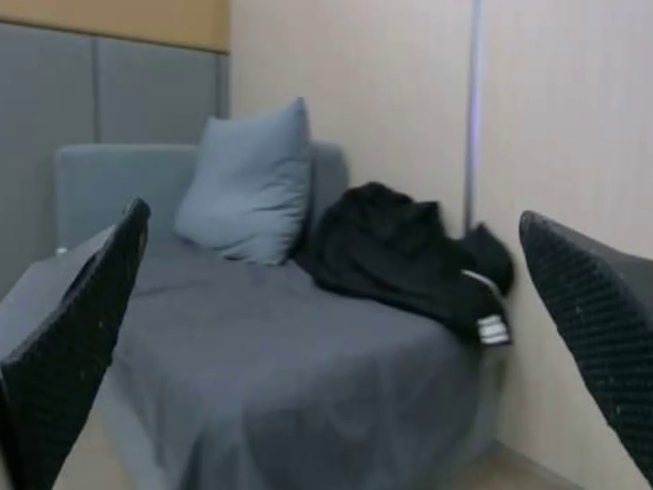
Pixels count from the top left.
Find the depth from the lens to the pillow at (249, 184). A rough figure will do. About 132 cm
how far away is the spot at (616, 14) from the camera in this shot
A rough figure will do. About 85 cm
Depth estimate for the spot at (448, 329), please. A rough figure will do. About 86 cm
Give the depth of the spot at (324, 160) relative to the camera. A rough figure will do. About 135 cm
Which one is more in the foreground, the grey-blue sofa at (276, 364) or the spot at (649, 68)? The grey-blue sofa at (276, 364)
